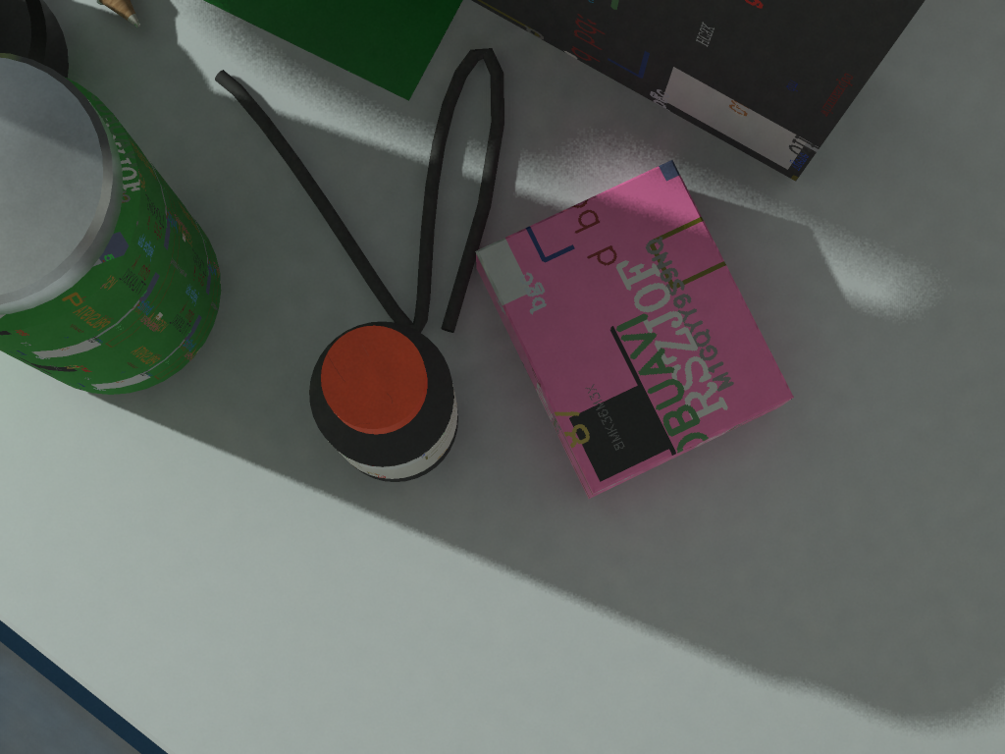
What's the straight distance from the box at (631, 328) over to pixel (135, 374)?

16.6 centimetres

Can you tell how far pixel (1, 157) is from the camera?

39.0 centimetres

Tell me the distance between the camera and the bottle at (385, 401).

43.0 centimetres

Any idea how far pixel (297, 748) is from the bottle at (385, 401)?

15.0 centimetres

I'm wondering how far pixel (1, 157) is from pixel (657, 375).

22.2 centimetres

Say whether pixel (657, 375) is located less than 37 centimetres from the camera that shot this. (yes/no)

No

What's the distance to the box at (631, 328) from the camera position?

50.7 centimetres

